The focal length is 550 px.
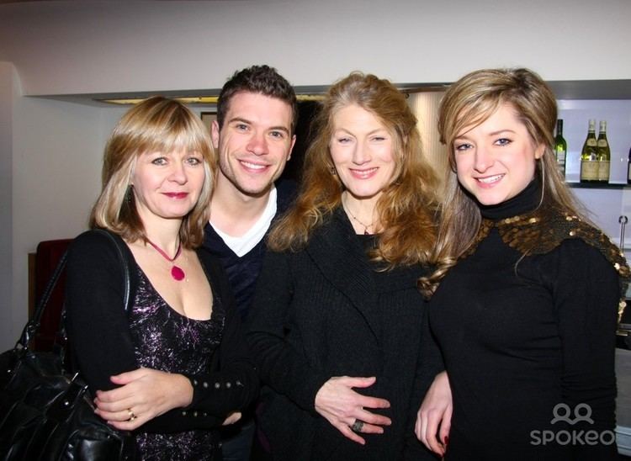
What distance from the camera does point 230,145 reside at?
2137mm

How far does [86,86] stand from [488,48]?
112 inches

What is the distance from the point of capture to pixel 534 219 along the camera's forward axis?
57.1 inches

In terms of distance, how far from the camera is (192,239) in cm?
183

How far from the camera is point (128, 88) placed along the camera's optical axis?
3885 mm

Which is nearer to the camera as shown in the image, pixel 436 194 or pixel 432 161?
pixel 436 194

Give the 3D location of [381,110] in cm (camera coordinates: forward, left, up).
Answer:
(180, -22, 40)

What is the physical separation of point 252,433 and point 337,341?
2.88 feet

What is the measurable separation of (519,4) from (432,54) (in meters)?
0.51

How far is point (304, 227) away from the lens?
6.15ft

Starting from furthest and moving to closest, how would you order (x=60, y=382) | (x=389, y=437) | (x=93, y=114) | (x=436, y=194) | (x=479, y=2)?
(x=93, y=114)
(x=479, y=2)
(x=436, y=194)
(x=389, y=437)
(x=60, y=382)

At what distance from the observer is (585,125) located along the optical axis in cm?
380

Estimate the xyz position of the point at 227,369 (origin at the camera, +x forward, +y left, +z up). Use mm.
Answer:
(1680, 271, -429)

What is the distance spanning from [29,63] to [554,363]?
4267 mm

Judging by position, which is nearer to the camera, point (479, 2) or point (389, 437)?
point (389, 437)

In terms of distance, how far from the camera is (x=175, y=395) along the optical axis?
1.45 metres

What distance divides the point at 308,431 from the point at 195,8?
292 cm

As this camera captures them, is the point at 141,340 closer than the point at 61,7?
Yes

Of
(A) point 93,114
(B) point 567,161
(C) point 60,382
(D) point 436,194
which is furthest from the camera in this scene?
(A) point 93,114

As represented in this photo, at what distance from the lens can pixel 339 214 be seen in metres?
1.91

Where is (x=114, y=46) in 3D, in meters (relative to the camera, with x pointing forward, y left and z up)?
(3.88, 1.43, 1.31)

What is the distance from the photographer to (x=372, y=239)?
1.85 meters

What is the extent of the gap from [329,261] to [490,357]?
59cm
